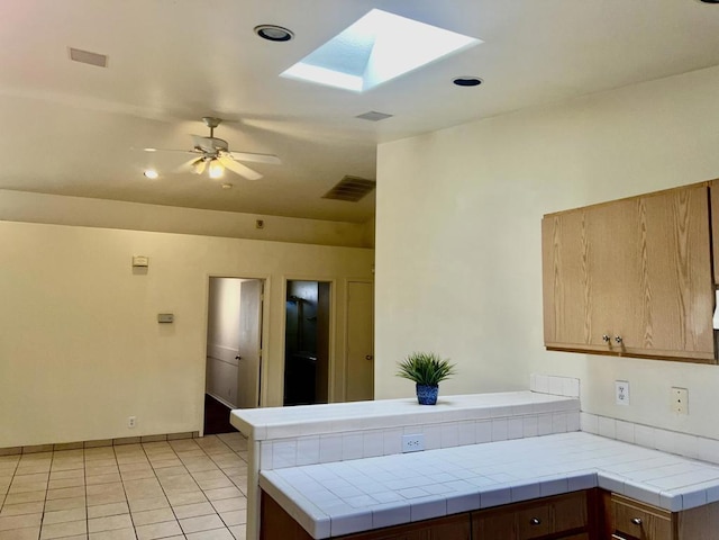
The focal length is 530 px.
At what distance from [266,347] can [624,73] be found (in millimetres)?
5309

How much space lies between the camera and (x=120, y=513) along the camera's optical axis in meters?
3.97

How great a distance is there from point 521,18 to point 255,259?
5097 millimetres

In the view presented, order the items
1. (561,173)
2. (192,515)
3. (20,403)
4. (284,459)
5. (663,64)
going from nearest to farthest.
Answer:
(284,459) < (663,64) < (561,173) < (192,515) < (20,403)

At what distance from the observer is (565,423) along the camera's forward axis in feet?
9.44

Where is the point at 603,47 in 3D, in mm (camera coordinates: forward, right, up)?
(2434, 1129, 1025)

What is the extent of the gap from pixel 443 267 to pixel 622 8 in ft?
6.89

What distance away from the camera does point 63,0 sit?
7.58ft

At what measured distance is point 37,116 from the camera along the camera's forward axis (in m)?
4.30

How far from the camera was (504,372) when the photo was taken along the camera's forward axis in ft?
11.0

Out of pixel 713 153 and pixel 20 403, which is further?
pixel 20 403

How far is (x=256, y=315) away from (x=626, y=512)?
18.2 ft

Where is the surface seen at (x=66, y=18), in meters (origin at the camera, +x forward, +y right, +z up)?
(2.47, -1.37, 1.18)

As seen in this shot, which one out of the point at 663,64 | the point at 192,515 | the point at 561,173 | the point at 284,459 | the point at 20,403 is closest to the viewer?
the point at 284,459

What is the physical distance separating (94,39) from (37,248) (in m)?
3.75

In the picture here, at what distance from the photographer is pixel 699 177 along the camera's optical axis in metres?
2.46

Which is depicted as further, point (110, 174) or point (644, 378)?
point (110, 174)

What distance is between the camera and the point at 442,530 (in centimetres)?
181

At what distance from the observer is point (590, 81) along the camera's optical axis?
2.81 meters

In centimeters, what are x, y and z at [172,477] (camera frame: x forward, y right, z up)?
(482, -171, -190)

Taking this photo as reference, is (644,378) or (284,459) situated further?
(644,378)

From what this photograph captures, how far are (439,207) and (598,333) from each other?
1783mm

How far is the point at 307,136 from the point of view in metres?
4.60
